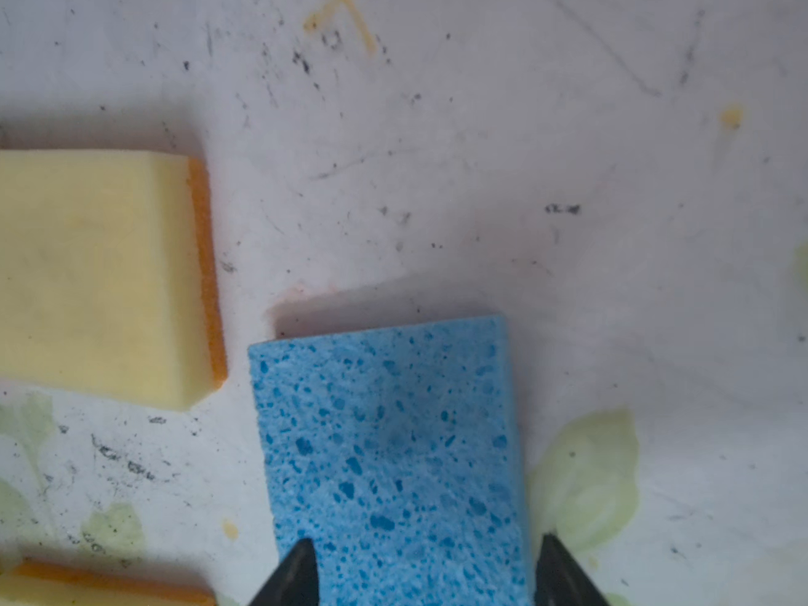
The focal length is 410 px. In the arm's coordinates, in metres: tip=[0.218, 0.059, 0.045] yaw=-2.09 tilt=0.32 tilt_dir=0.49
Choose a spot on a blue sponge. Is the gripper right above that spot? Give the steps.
Blue sponge: at (386, 416)
Going straight down, the gripper lands at: (439, 507)
Error right in the image ≈ -0.016 m
Error up in the image ≈ 0.021 m
Image right, in the arm's axes = (cos(yaw), sin(yaw)) = (cos(-2.09), sin(-2.09)) = (-0.496, -0.868)
Image up, in the arm's axes = (-sin(yaw), cos(yaw)) = (0.868, -0.496)
Move = error right × image right + error up × image up = -0.016 × (-0.496, -0.868) + 0.021 × (0.868, -0.496) = (0.026, 0.003) m
Target = tip + move = (0.218, 0.059) + (0.026, 0.003) = (0.244, 0.062) m
Length of the move = √(0.026² + 0.003²) = 0.026 m
Lined up (within 0.02 m)? 0.026 ≥ 0.02, so no
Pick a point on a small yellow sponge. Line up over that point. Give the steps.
Small yellow sponge: at (50, 251)
Going straight down, the gripper lands at: (439, 507)
Error right in the image ≈ -0.118 m
Error up in the image ≈ 0.060 m
Image right, in the arm's axes = (cos(yaw), sin(yaw)) = (cos(-2.09), sin(-2.09)) = (-0.496, -0.868)
Image up, in the arm's axes = (-sin(yaw), cos(yaw)) = (0.868, -0.496)
Move = error right × image right + error up × image up = -0.118 × (-0.496, -0.868) + 0.060 × (0.868, -0.496) = (0.111, 0.073) m
Target = tip + move = (0.218, 0.059) + (0.111, 0.073) = (0.329, 0.132) m
Length of the move = √(0.111² + 0.073²) = 0.133 m
Lined up to begin with (within 0.02 m)? 0.133 ≥ 0.02, so no
